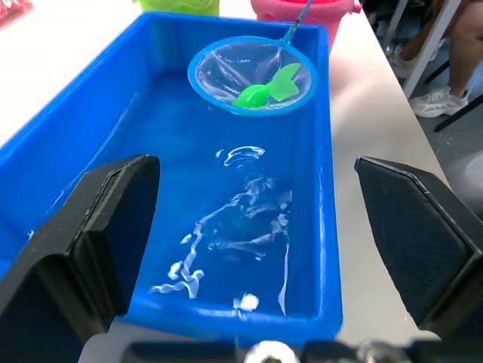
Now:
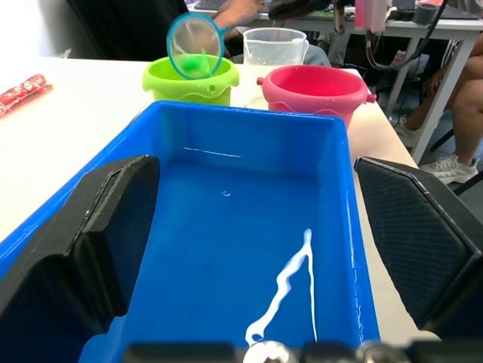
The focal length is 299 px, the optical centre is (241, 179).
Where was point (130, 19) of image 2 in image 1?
out of view
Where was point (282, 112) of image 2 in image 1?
[269, 21]
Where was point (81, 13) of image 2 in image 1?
out of view
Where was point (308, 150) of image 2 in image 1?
hidden
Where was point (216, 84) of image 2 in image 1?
out of view
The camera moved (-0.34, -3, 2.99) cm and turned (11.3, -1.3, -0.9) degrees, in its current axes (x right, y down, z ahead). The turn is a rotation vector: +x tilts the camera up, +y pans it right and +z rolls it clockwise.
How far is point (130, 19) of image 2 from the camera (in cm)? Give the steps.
In image 1: out of view, so can't triangulate
Estimated depth ≈ 88.8 cm
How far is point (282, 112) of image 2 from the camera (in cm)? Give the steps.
In image 1: (269, 21)
Lens distortion: small
Corrected for the turn = (269, 21) rotated by (-11.3, 1.3, 0.9) degrees = (275, 90)
Disparity in y = 90 - 112 = -22 px
Pixels from centre = 90 - 179 = -89 px
Depth = (focal length · move down - pixels from centre · move ahead) / disparity = (299 · (-3) - (-89) · 2.99) / (-22) = (-897 - (-266.11)) / (-22) = -630.89 / (-22) = 28.7 cm
